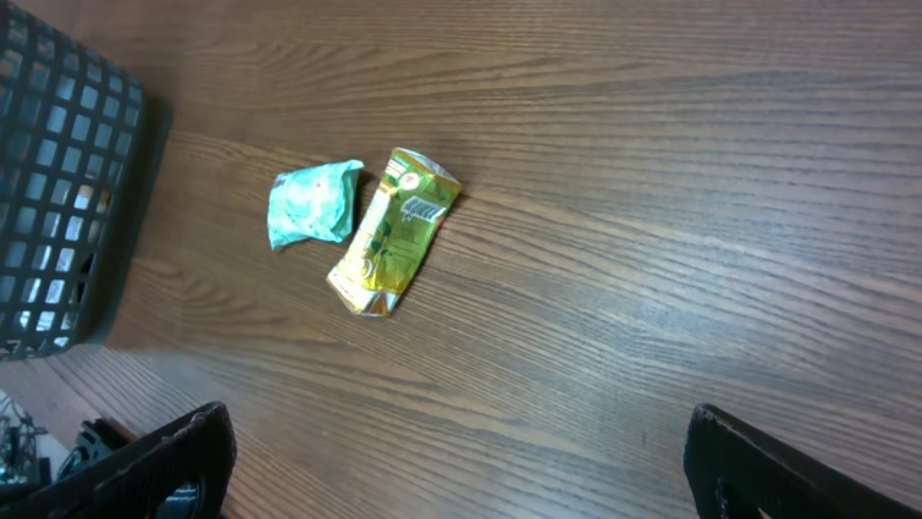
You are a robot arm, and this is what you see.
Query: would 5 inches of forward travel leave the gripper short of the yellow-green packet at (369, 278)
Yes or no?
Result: yes
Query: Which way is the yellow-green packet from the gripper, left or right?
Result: left
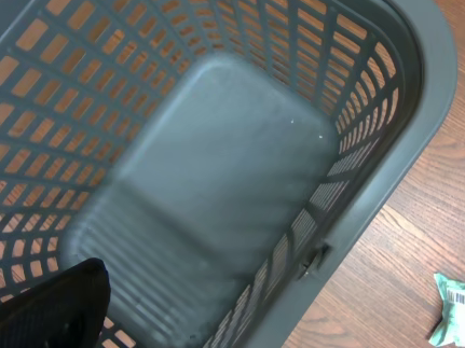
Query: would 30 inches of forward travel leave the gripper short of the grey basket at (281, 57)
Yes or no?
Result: no
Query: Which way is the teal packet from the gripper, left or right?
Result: right
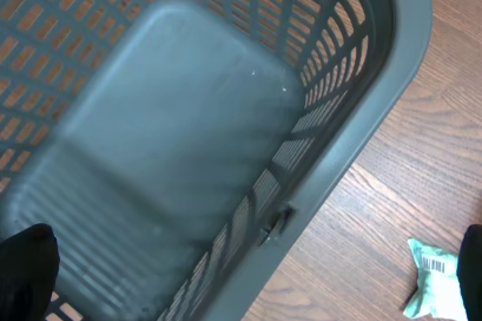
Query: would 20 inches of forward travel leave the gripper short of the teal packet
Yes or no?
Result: no
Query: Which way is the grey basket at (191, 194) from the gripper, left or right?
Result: left
